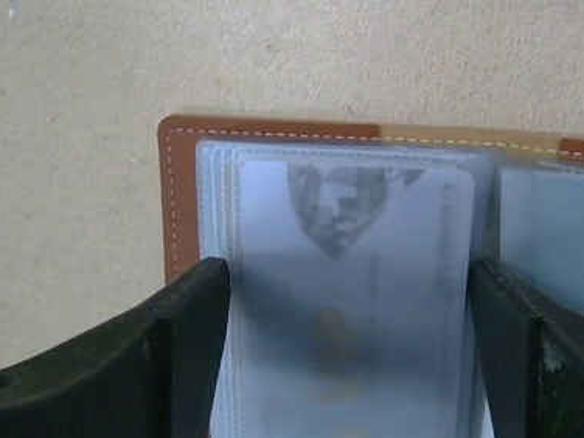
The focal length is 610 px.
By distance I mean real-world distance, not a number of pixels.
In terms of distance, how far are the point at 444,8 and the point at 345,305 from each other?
0.073 metres

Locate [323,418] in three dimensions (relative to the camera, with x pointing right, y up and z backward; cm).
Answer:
(0.8, -5.1, -15.8)

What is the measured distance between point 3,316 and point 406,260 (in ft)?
0.443

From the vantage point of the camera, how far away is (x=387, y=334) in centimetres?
14.6

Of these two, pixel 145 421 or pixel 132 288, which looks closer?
pixel 145 421

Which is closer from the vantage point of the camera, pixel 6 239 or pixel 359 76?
pixel 359 76

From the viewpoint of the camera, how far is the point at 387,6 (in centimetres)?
14.0

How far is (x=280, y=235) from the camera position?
147 mm

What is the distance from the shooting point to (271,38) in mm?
151

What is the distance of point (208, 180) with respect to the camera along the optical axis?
0.151 metres

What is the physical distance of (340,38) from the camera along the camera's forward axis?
145 millimetres

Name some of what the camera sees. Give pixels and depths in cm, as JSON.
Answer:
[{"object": "grey credit card", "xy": [353, 215], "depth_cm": 14.0}]

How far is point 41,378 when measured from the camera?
0.081 metres

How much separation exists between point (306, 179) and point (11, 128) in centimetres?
9.5

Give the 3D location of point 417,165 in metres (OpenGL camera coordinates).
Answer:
(0.028, 0.012, -0.134)

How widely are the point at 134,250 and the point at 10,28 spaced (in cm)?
6.9

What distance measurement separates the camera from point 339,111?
0.150 m

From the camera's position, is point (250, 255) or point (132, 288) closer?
point (250, 255)
